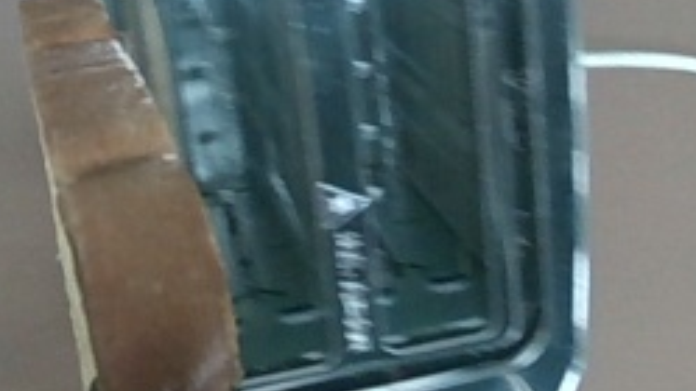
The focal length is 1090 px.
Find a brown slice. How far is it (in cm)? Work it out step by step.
Position in the image: (138, 244)
Edges: (60, 232), (200, 205)
Apparent size = sqrt((200 - 60)^2 + (232 - 205)^2) = 143 px
True size ≈ 2.1 cm
Distance from the camera = focal length * true size / apparent size = 1090 * 2.1 / 143 = 16.0 cm
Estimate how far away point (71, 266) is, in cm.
16.2
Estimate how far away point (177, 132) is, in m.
0.32
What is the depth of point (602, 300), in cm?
55.6
